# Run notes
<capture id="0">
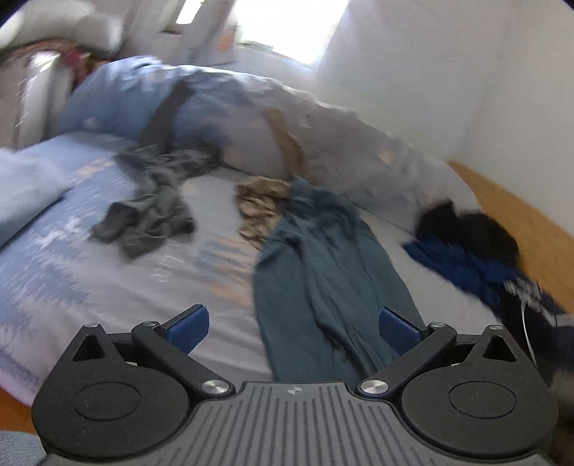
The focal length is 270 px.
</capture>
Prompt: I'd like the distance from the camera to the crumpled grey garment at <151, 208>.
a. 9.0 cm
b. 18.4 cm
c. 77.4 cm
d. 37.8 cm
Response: d.

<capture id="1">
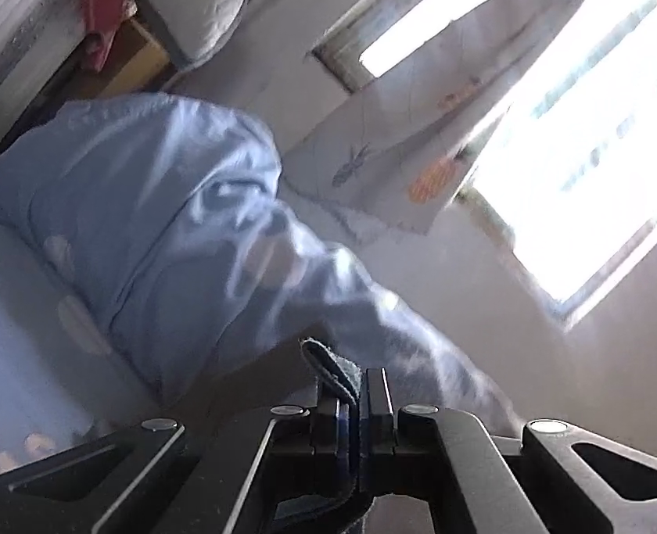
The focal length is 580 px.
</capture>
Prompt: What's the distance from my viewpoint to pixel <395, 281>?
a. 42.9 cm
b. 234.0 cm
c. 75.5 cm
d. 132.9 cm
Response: d.

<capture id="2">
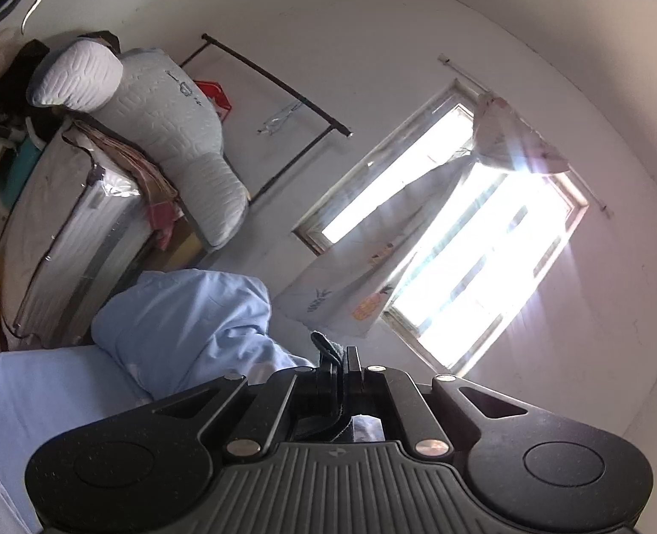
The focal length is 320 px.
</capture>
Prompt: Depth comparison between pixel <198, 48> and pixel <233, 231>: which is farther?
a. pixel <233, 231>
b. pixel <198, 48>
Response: b.

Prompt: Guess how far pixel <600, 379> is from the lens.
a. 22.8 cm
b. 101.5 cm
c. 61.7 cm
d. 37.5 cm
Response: b.

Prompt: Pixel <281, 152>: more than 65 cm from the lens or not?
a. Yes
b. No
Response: a.

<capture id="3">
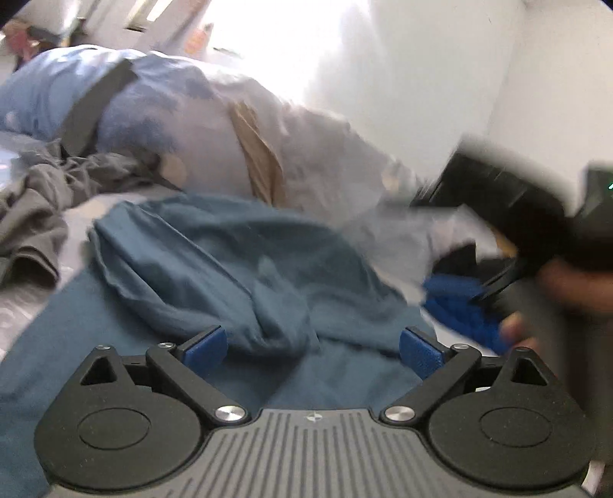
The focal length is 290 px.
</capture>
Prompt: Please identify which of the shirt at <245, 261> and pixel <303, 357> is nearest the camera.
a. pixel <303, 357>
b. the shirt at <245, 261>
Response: a.

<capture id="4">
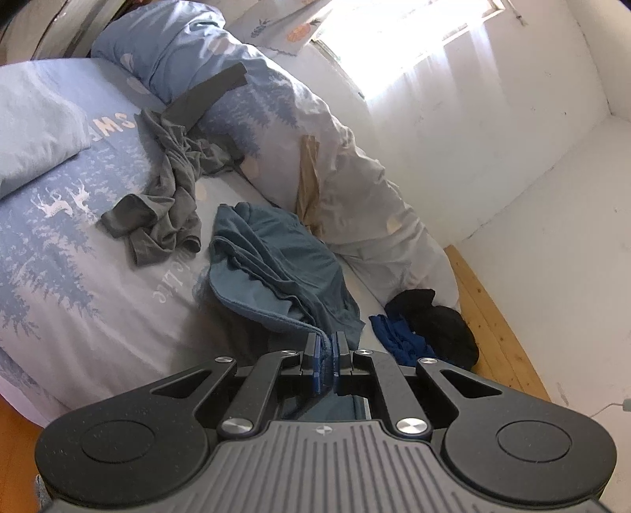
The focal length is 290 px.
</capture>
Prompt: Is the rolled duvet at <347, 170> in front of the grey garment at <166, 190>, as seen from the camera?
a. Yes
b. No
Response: b.

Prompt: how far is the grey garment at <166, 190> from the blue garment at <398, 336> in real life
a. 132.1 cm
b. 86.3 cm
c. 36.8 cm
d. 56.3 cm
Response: b.

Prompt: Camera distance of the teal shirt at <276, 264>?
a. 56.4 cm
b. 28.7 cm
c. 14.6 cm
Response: a.

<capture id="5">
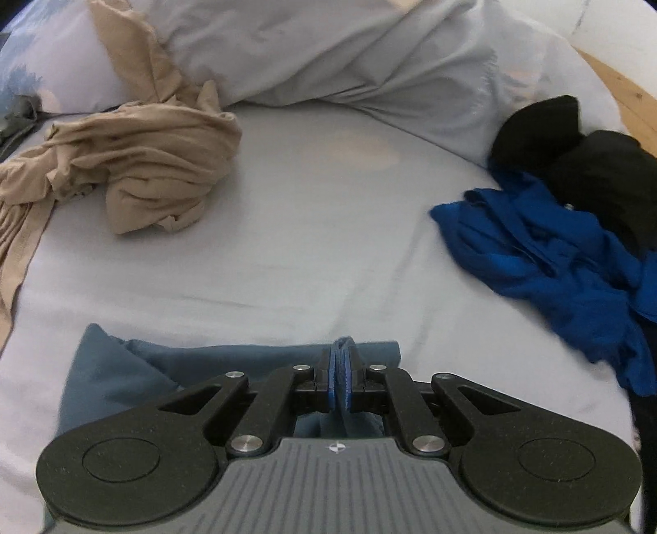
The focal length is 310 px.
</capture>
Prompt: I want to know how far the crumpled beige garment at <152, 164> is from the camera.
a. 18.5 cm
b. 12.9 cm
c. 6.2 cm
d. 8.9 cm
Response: a.

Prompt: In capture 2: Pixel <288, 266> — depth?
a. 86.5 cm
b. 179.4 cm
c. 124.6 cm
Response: c.

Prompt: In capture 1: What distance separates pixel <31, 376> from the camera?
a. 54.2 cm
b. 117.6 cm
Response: a.

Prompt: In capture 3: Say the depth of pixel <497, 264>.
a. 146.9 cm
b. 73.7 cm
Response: b.

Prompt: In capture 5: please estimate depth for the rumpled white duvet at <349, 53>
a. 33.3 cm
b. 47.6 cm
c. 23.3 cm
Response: a.

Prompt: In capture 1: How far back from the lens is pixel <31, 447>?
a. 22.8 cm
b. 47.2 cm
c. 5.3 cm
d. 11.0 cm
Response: b.

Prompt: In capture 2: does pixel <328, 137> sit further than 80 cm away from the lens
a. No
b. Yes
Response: b.

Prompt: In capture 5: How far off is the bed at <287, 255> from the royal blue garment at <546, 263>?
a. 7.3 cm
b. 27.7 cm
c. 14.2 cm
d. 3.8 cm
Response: b.

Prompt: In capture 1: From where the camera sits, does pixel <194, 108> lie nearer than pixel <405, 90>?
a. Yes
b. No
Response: a.

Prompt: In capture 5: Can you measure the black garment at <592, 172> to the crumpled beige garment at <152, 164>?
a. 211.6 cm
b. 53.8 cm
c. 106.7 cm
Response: b.

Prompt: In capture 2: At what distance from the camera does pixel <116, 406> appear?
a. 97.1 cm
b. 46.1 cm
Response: b.

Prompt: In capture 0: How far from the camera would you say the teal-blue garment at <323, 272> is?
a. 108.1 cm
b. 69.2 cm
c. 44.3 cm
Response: c.

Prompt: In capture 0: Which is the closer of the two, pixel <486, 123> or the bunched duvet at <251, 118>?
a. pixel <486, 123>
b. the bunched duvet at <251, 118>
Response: b.

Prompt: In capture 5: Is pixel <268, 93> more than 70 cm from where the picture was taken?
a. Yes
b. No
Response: b.

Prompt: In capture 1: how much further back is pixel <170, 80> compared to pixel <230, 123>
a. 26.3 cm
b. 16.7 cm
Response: a.

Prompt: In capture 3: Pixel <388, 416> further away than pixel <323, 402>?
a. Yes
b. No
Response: b.

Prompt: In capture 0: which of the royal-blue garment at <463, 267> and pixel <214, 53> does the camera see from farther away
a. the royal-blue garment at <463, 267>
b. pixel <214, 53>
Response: b.

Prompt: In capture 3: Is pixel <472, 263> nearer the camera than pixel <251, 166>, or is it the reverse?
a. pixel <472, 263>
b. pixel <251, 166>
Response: b.

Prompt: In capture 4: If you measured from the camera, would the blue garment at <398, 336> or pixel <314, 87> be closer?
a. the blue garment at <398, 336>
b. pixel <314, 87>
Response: a.

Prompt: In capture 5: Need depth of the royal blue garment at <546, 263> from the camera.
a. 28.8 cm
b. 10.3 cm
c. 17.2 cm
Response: a.

